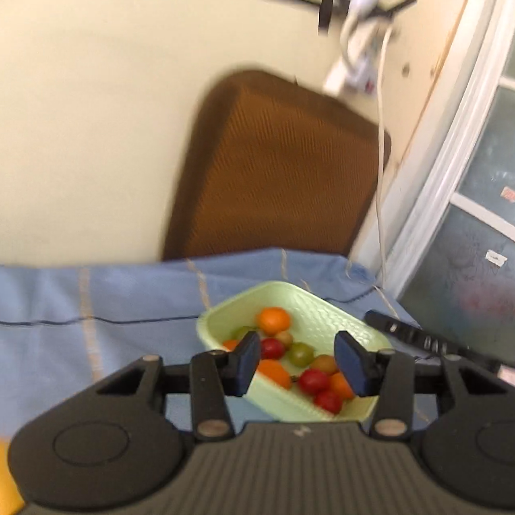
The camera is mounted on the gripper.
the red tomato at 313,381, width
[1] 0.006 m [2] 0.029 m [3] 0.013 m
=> 2
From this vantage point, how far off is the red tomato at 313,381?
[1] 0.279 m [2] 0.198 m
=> 1
